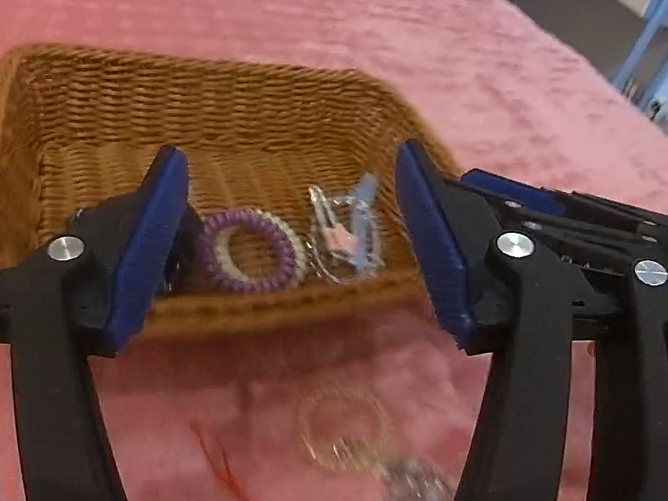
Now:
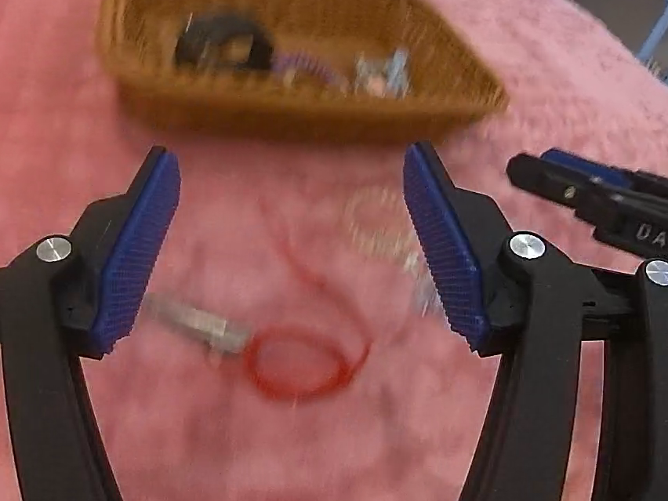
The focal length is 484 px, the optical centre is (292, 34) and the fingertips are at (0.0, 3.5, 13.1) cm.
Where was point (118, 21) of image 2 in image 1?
out of view
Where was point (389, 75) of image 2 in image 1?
[352, 217]
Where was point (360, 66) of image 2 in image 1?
[315, 204]
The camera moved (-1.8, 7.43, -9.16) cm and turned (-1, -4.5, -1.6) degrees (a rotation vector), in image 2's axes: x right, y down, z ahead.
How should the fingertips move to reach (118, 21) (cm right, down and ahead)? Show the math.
In image 1: out of view, so can't triangulate
Depth by eye ~ 26.3 cm
Right of the camera ~ -9.9 cm
Down from the camera ~ -0.7 cm
From the fingertips = (right, down, depth) - fingertips = (-9.9, -0.7, 26.3) - (0.0, 3.5, 13.1) = (-9.9, -4.2, 13.2) cm
Would the fingertips close on that exact spot? no
